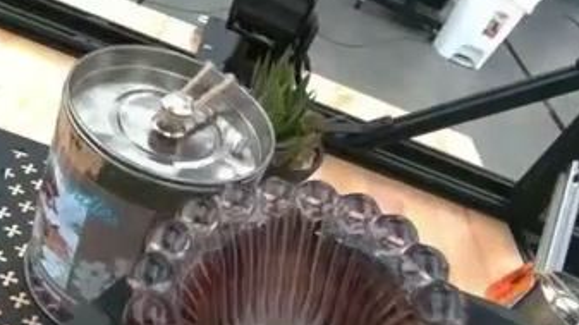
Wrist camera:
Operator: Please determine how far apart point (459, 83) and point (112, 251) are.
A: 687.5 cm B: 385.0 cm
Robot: B
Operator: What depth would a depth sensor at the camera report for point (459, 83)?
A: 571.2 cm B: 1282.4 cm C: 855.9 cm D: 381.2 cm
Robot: D
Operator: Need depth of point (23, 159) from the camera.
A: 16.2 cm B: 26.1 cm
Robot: B
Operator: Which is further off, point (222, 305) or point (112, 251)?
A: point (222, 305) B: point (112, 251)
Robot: B
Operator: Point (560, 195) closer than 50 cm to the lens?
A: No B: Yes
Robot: A
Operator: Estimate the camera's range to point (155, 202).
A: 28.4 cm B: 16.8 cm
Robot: B
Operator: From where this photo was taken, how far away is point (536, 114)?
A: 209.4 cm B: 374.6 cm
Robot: B
